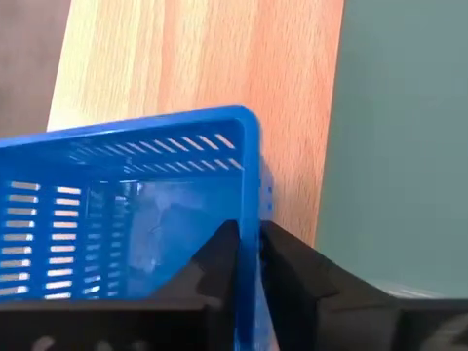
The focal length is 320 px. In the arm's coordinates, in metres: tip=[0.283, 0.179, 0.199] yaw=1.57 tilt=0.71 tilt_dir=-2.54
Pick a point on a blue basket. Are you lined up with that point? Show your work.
Blue basket: pixel (110, 195)
Spot straight below the gripper: (329, 242)
Error right in the image: about -0.102 m
Error up in the image: about 0.027 m
Image right, in the arm's axes = (cos(yaw), sin(yaw)) = (cos(1.57), sin(1.57)) = (0.001, 1.000)
Image up, in the arm's axes = (-sin(yaw), cos(yaw)) = (-1.000, 0.001)
Move = error right * image right + error up * image up = -0.102 * (0.001, 1.000) + 0.027 * (-1.000, 0.001) = (-0.027, -0.102) m
New position = tip + move = (0.283, 0.179) + (-0.027, -0.102) = (0.256, 0.077) m
Length of the move = sqrt((-0.027)^2 + (-0.102)^2) = 0.106 m
Lined up (within 0.02 m)? 0.106 >= 0.02, so no
